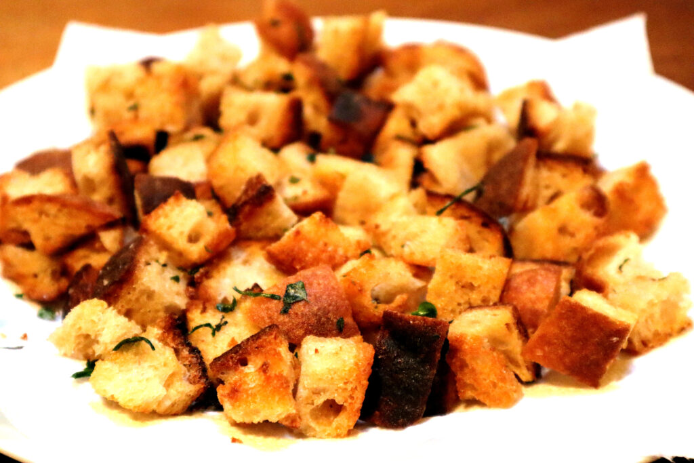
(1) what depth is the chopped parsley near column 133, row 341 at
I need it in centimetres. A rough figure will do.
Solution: about 20 centimeters
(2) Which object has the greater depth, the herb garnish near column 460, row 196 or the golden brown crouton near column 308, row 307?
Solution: the herb garnish
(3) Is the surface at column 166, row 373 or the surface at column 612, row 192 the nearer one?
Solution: the surface at column 166, row 373
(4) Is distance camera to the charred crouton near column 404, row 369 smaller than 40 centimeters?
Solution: yes
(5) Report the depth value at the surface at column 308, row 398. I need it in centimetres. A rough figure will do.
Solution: about 20 centimeters
